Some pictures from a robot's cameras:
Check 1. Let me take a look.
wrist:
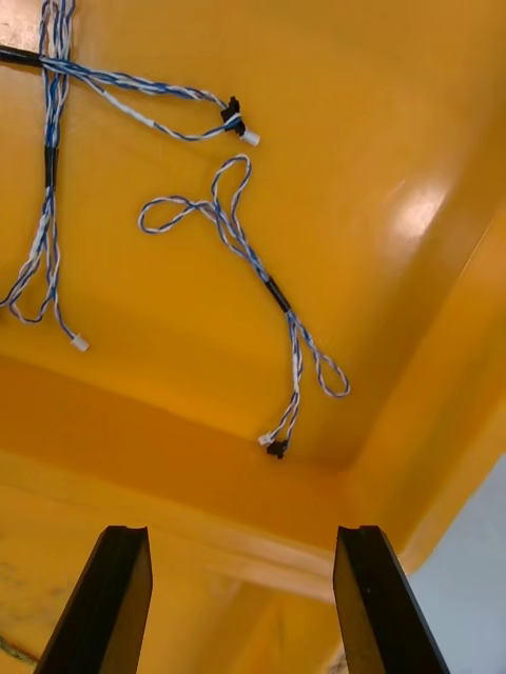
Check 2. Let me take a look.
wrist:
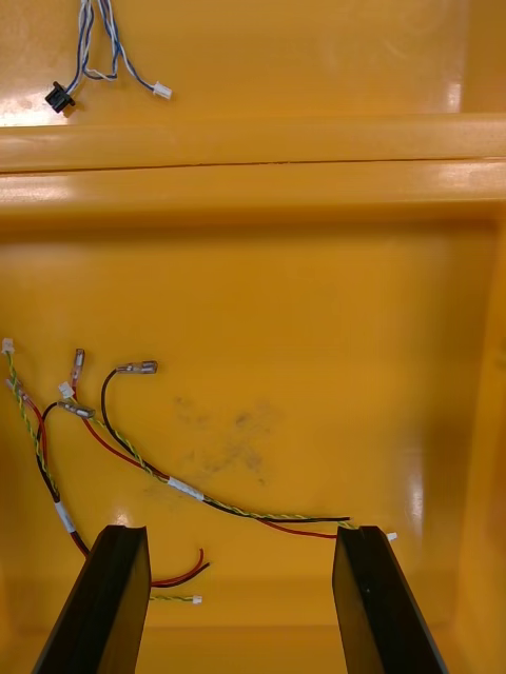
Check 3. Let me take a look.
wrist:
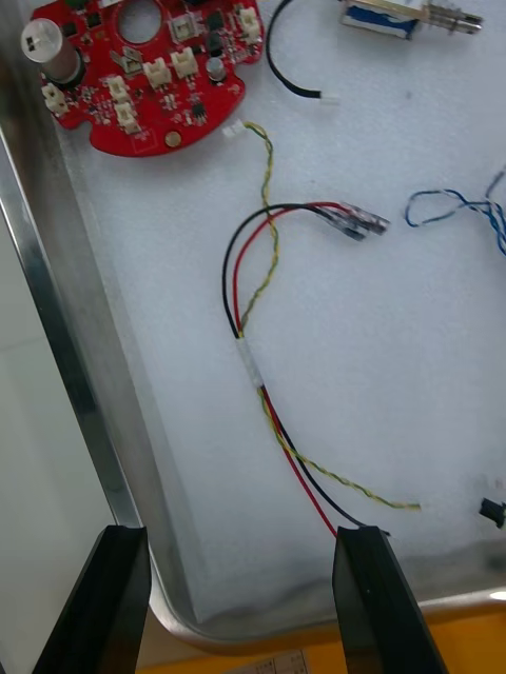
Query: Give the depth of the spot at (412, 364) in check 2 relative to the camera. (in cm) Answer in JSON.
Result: {"answer_cm": 23.5}
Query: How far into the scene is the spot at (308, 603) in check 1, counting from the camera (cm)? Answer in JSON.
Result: {"answer_cm": 24.7}
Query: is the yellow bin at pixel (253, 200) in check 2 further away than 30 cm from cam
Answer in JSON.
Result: {"answer": false}
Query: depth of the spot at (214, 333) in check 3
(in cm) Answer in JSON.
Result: {"answer_cm": 19.0}
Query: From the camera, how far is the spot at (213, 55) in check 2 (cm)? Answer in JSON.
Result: {"answer_cm": 19.8}
